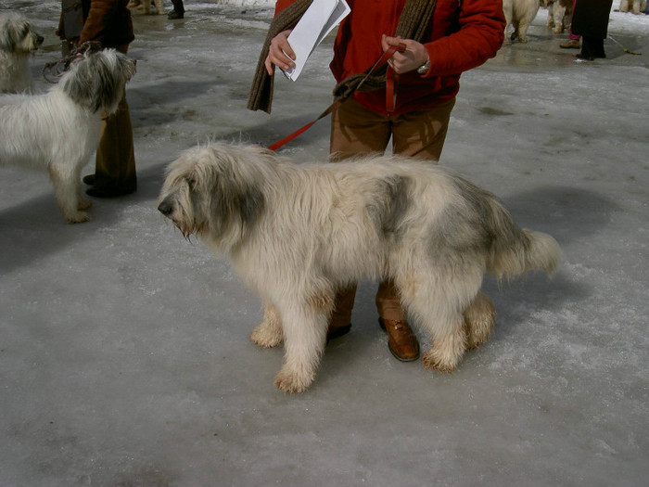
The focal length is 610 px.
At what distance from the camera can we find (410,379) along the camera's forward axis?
9.35 feet

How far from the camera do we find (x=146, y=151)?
17.7 feet

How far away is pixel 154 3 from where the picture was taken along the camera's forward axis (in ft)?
38.8

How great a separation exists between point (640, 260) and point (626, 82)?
473cm

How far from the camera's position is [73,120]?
406 centimetres

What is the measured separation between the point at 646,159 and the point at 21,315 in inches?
197

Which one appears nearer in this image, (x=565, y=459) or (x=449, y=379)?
(x=565, y=459)

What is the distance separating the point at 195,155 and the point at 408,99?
98 cm

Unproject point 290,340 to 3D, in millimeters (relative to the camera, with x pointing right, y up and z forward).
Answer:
(-149, -428, 2697)

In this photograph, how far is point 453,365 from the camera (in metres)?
2.88

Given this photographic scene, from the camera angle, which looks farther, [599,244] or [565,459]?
[599,244]

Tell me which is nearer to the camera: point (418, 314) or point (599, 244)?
point (418, 314)

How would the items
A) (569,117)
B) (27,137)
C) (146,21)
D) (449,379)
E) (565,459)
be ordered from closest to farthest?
1. (565,459)
2. (449,379)
3. (27,137)
4. (569,117)
5. (146,21)

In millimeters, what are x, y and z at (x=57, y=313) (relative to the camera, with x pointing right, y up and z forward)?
(-1410, -368, 3244)

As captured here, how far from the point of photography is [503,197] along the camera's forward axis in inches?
183

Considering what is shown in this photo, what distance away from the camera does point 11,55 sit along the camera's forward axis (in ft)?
17.6

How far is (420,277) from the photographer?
2.62m

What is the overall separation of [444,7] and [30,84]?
14.9ft

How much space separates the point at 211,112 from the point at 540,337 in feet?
14.2

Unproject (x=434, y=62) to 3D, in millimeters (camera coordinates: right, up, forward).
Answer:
(438, 720, 2443)

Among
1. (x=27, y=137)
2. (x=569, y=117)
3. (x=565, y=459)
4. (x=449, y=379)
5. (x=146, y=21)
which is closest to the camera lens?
(x=565, y=459)

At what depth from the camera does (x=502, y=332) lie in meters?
3.19

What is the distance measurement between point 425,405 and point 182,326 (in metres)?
1.31
